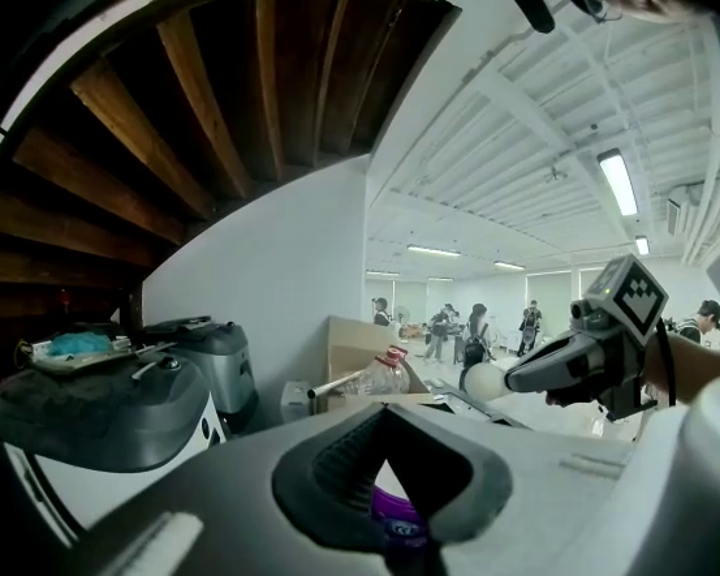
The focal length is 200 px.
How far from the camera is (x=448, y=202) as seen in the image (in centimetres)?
238.4

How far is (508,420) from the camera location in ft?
2.60

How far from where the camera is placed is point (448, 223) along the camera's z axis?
2.89m

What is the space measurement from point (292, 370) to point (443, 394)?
1.16 metres

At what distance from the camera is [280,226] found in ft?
4.51

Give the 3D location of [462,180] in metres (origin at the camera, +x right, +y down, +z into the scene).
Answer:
(1.083, -1.192, 1.852)

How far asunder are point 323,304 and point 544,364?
1.41 meters

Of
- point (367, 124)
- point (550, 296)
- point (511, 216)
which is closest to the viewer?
point (367, 124)

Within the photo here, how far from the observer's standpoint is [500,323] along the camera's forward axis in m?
4.66

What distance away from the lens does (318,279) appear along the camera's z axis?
1.46 metres

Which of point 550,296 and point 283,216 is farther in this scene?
point 550,296

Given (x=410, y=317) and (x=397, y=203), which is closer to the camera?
(x=397, y=203)

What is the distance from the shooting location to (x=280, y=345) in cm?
135.7

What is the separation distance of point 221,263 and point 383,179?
1.50 meters

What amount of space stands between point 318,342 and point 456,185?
7.119ft

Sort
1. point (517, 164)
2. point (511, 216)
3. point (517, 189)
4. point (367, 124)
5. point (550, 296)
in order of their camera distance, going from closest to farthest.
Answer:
point (367, 124) → point (517, 164) → point (517, 189) → point (511, 216) → point (550, 296)

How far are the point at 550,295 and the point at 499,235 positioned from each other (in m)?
2.83

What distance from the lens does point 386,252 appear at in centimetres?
440.9

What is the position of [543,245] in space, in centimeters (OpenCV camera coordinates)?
(365.9, -94.6, 301.0)

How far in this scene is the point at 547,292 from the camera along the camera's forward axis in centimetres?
391.7

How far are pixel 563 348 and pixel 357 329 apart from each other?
1367mm

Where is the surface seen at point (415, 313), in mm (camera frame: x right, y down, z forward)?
(1665, 752, 5680)
